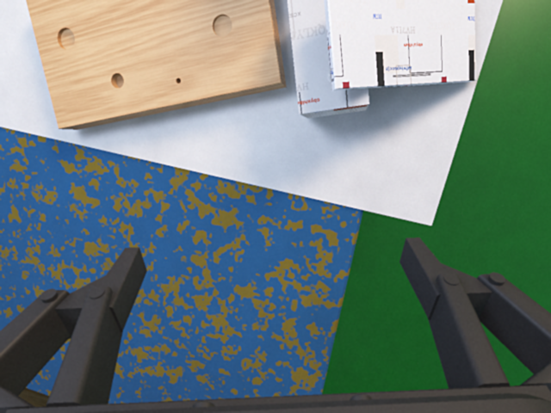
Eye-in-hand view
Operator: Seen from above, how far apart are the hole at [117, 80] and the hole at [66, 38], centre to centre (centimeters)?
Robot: 5.5
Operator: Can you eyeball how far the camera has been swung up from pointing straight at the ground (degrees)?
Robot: 17
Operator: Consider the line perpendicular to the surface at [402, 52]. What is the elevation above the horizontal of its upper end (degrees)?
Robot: 57
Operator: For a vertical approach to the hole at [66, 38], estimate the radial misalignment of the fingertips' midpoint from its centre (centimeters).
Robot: 23.5
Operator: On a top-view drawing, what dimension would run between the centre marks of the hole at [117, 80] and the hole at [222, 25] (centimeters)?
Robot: 9.6
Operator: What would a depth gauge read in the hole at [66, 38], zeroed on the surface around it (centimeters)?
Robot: 0.3
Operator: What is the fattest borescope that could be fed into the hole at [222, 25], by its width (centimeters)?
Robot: 1.5
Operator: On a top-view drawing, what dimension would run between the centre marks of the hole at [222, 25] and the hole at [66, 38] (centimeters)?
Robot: 13.3
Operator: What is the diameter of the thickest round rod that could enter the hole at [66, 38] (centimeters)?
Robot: 1.6
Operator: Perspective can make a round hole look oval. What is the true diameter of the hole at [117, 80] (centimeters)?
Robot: 1.2
